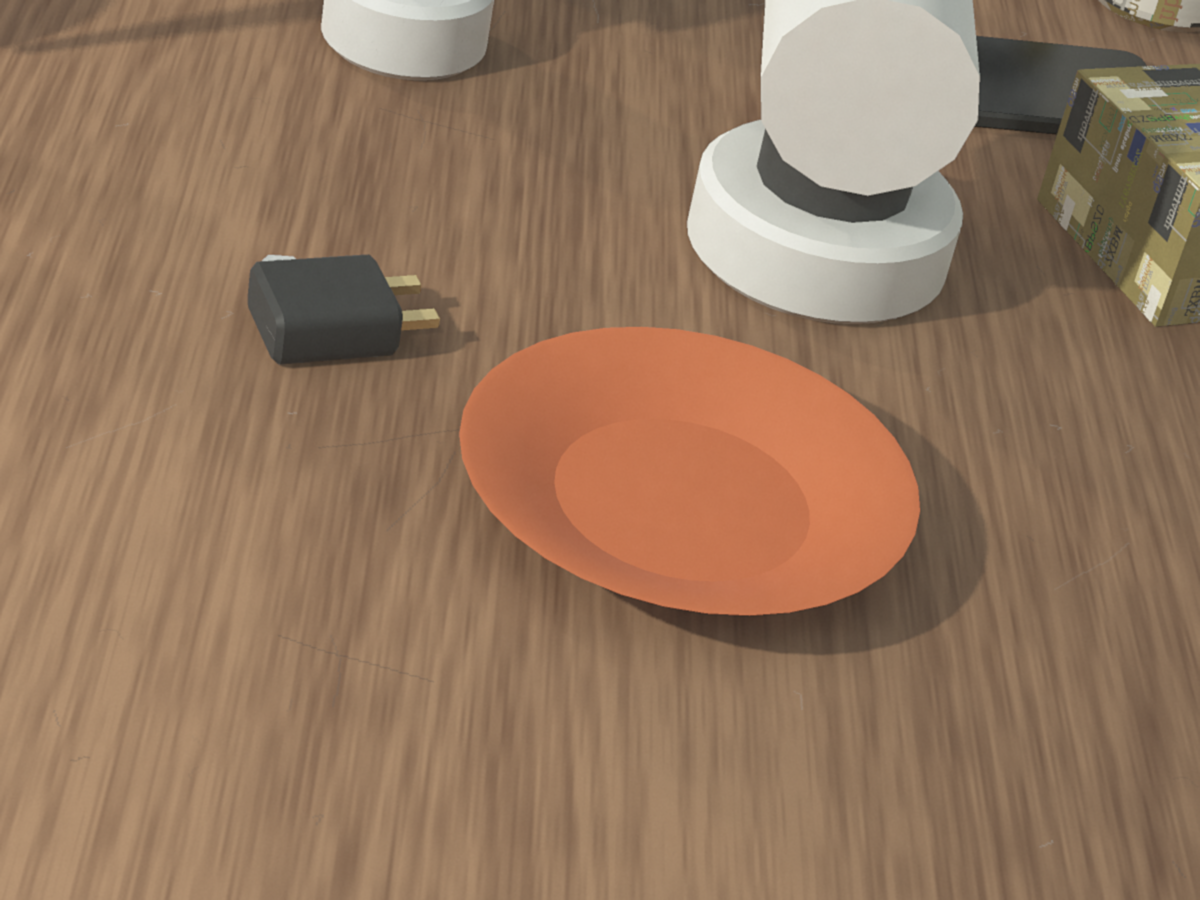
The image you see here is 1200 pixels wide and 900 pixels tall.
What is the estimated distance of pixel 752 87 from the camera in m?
1.10

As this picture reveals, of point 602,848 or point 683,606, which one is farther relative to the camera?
point 683,606

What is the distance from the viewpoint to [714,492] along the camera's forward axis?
0.85 m

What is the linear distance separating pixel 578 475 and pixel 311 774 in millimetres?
173

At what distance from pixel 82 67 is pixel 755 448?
0.34 meters

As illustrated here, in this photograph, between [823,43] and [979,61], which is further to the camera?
[979,61]

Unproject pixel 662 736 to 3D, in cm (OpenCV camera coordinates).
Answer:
(1.9, 8.8, 75.6)

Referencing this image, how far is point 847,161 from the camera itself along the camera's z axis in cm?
92.3

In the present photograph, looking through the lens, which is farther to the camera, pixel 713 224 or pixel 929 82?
pixel 713 224

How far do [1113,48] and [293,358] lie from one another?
0.51 metres

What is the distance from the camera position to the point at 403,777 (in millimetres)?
723

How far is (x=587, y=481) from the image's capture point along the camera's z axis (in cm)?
84.6

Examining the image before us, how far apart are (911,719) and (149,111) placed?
42.1 centimetres

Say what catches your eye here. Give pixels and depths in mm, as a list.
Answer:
- plate [689, 470]: 861 mm

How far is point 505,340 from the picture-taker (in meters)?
0.91

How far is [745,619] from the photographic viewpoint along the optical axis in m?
0.81

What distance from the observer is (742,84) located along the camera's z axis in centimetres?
110.6

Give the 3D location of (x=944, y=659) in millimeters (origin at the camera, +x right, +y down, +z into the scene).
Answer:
(112, 68, 808)
